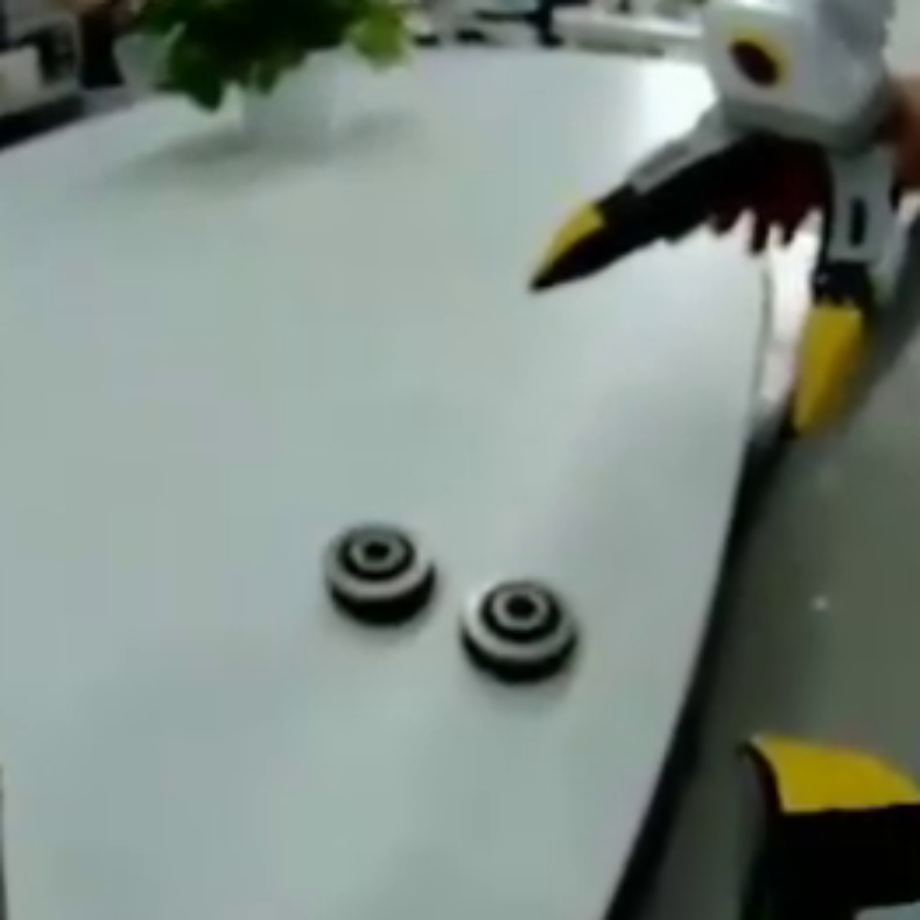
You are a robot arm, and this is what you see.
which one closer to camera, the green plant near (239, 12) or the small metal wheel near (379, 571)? The small metal wheel
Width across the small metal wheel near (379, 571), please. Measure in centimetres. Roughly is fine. Roughly 4 cm
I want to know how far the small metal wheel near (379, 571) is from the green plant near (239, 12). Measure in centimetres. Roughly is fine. Roughly 74 cm
